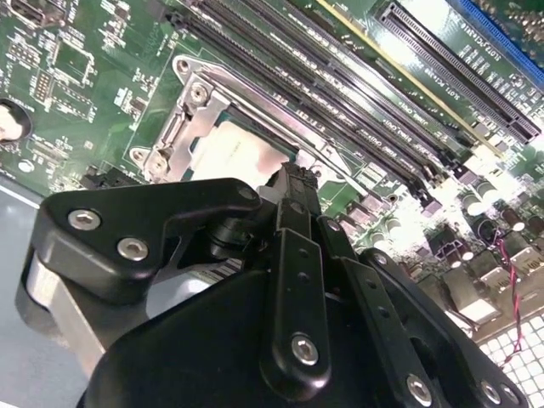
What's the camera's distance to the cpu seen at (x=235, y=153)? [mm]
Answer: 168
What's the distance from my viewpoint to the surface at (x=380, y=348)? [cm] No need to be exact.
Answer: 7
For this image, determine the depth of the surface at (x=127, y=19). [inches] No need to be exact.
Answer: 6
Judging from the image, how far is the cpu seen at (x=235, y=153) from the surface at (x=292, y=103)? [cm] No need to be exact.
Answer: 4
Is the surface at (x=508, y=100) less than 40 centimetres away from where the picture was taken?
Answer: yes
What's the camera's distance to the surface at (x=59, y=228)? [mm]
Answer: 65
